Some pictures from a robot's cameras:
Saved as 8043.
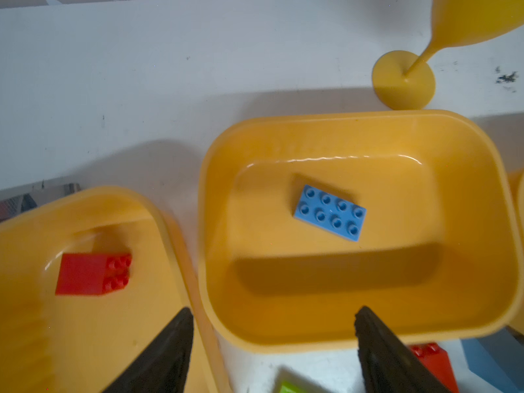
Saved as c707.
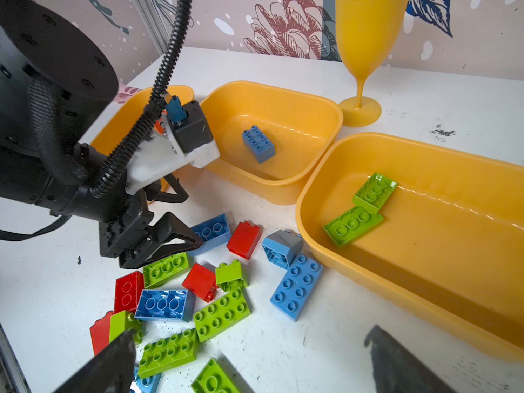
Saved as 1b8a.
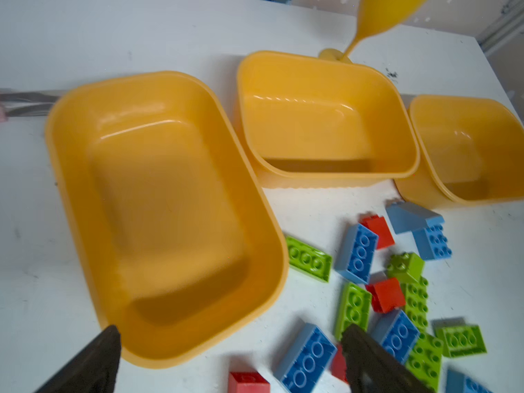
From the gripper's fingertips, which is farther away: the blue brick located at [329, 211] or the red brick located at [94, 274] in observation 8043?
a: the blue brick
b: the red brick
b: the red brick

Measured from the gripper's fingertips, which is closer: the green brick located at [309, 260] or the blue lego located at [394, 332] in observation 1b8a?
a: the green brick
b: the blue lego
a: the green brick

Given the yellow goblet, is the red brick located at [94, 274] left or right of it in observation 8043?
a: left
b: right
a: left

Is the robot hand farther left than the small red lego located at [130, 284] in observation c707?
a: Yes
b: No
b: No

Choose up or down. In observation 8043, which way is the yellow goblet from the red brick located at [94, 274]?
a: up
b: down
a: up

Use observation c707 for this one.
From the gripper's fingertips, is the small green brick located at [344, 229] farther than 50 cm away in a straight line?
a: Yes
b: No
b: No

